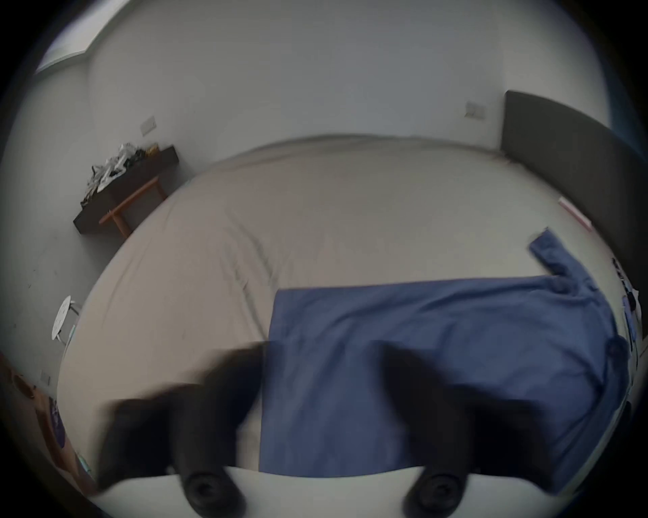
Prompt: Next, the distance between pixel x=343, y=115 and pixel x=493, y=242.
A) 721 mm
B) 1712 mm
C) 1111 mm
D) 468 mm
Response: C

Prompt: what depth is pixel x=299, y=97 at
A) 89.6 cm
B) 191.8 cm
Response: A

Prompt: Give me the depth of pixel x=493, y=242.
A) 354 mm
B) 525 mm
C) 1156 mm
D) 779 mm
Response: A

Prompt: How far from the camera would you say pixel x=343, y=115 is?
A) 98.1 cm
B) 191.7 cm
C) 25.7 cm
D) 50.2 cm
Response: A

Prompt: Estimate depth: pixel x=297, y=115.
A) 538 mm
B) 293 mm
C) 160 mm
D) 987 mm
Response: D

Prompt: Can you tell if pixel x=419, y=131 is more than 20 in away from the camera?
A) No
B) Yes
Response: B

